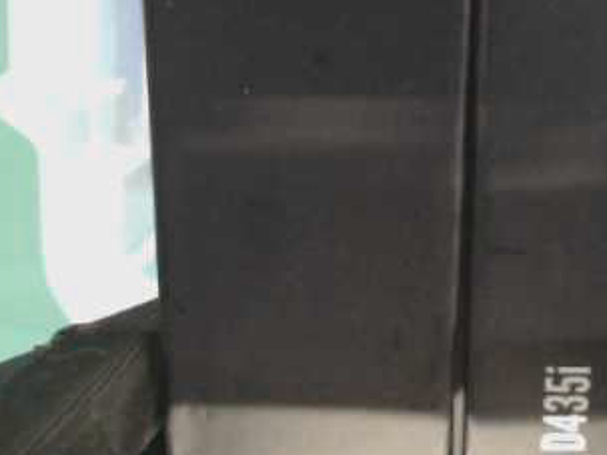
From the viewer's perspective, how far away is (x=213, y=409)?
0.135 meters

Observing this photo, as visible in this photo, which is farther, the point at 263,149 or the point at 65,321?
the point at 65,321

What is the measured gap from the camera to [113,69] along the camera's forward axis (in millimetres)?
295

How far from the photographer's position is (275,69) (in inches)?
4.66

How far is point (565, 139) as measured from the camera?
0.384ft

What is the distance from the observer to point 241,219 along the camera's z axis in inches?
4.93

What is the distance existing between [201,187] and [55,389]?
0.023 metres

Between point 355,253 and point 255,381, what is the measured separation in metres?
0.018

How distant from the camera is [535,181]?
119 millimetres

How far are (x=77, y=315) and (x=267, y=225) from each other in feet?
0.622

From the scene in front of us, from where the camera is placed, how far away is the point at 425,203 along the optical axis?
12.1 centimetres

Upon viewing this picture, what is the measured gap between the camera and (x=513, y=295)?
0.407 feet

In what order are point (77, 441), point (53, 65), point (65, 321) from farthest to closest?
point (65, 321) > point (53, 65) > point (77, 441)

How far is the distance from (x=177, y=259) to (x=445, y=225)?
2.6 cm

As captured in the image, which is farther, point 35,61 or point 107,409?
point 35,61

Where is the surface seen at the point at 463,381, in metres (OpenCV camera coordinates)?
(0.016, 0.016, 0.131)

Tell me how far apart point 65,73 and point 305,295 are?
17.4 cm

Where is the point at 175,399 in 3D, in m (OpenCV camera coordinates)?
(-0.013, 0.018, 0.135)

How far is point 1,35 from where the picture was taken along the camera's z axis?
456mm

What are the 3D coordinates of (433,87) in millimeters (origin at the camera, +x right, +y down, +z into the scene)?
(12, -13, 117)

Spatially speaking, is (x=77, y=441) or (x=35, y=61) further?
(x=35, y=61)

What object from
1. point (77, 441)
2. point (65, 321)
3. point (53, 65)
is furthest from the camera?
point (65, 321)
